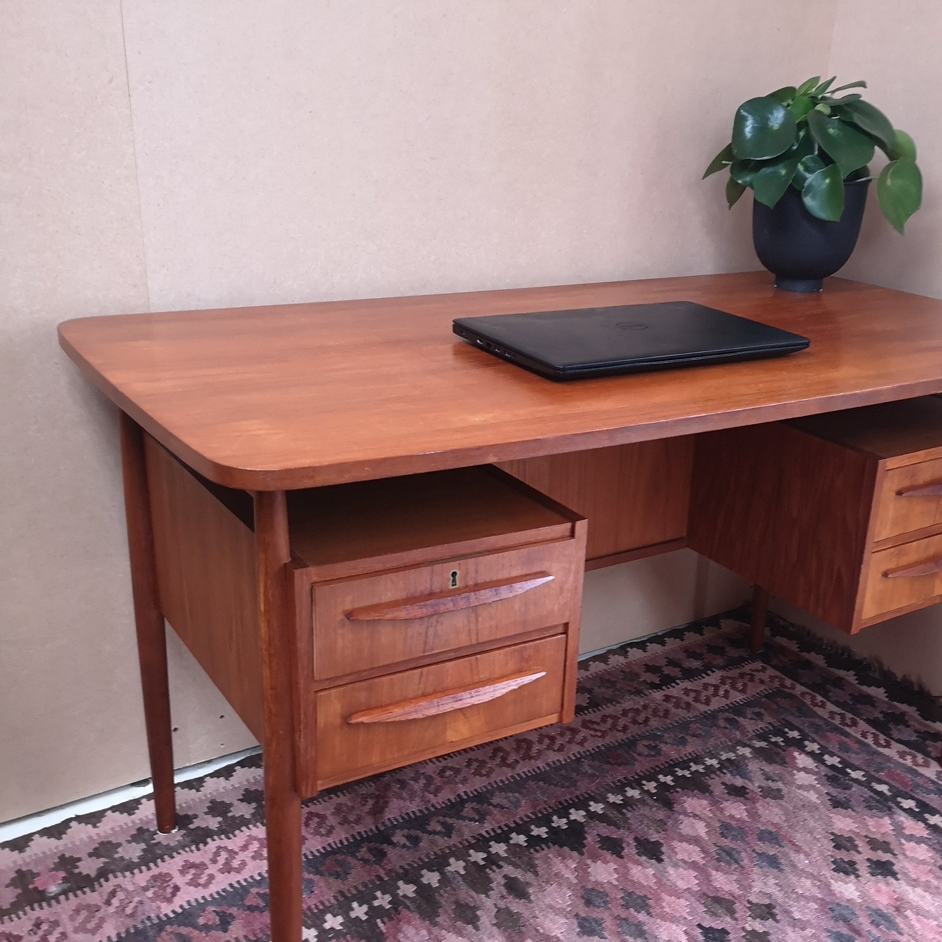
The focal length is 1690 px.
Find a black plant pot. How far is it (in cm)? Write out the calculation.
Position in the image: (807, 239)
Opposite edges: (762, 263), (866, 202)
Apparent size = √((866 - 762)² + (263 - 202)²) = 121 px
Actual size ≈ 17.9 cm
Distance = focal length × actual size / apparent size = 1690 × 17.9 / 121 = 250.0 cm
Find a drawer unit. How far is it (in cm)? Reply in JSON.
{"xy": [864, 504], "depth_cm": 220.7}
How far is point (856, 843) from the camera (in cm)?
237.8
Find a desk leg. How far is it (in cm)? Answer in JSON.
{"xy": [281, 766], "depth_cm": 182.0}
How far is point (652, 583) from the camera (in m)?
2.905
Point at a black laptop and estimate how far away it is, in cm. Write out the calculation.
Position in the image: (622, 338)
Opposite edges: (464, 338), (808, 341)
Apparent size = √((808 - 464)² + (341 - 338)²) = 344 px
Actual size ≈ 42.5 cm
Distance = focal length × actual size / apparent size = 1690 × 42.5 / 344 = 208.8 cm
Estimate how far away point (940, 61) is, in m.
2.552
